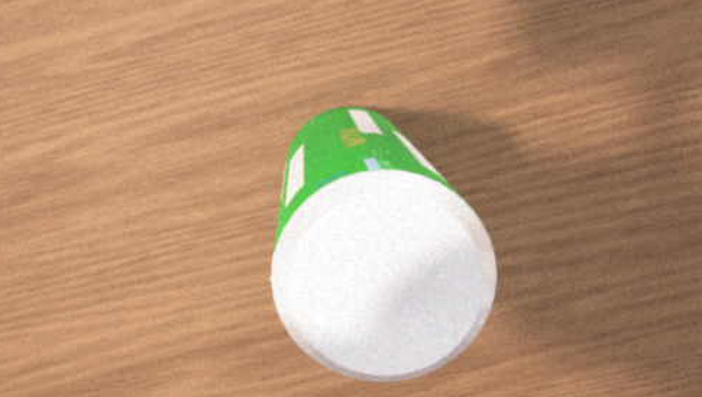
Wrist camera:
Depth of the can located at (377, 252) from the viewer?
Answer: Roughly 152 mm from the viewpoint.
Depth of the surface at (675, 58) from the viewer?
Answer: Roughly 281 mm from the viewpoint.
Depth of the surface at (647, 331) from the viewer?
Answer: Roughly 312 mm from the viewpoint.
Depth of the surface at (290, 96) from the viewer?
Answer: Roughly 273 mm from the viewpoint.
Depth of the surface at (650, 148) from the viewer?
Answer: Roughly 291 mm from the viewpoint.
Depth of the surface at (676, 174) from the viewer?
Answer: Roughly 294 mm from the viewpoint.
